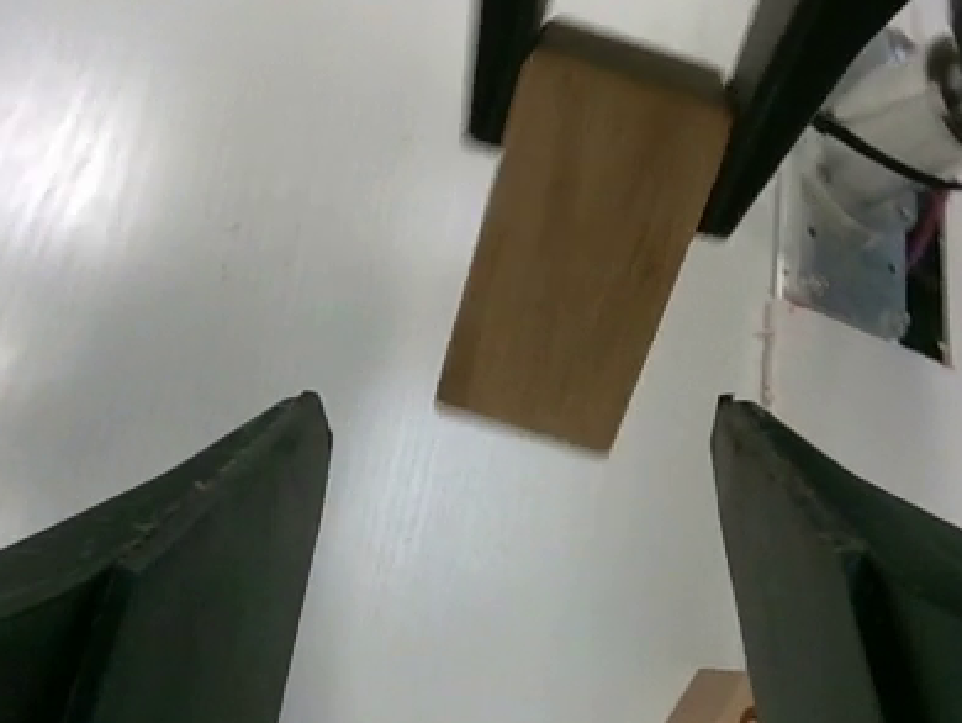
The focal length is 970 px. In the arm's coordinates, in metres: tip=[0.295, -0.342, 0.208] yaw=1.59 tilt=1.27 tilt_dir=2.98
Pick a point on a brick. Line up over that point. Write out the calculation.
Brick: at (585, 240)
Going straight down, the gripper lands at: (503, 427)
Offset right in the image ≈ 0.001 m
Offset up in the image ≈ 0.023 m
Image right, in the arm's axes = (cos(yaw), sin(yaw)) = (cos(1.59), sin(1.59)) = (-0.019, 1.000)
Image up, in the arm's axes = (-sin(yaw), cos(yaw)) = (-1.000, -0.019)
Move = offset right × image right + offset up × image up = 0.001 × (-0.019, 1.000) + 0.023 × (-1.000, -0.019) = (-0.023, 0.001) m
Goal = tip + move = (0.295, -0.342) + (-0.023, 0.001) = (0.272, -0.341) m
Length of the move = √((-0.023)² + 0.001²) = 0.023 m
Lined up before moving (within 0.02 m)? 0.023 ≥ 0.02, so no
